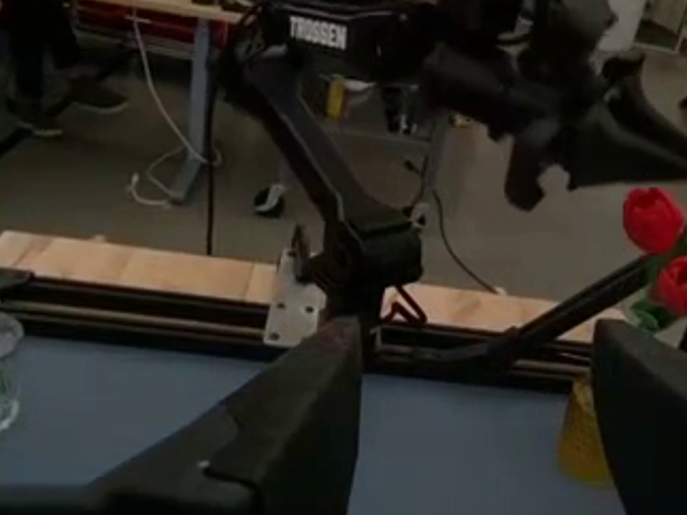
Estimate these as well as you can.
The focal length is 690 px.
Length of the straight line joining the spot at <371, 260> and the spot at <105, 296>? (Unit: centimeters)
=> 28.6 centimeters
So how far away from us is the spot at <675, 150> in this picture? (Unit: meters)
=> 0.442 meters
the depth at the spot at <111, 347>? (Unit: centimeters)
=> 68.1 centimeters
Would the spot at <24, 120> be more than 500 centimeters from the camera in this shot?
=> nope
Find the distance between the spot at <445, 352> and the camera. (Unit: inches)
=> 27.8 inches
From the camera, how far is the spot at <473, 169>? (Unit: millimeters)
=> 3568 millimeters
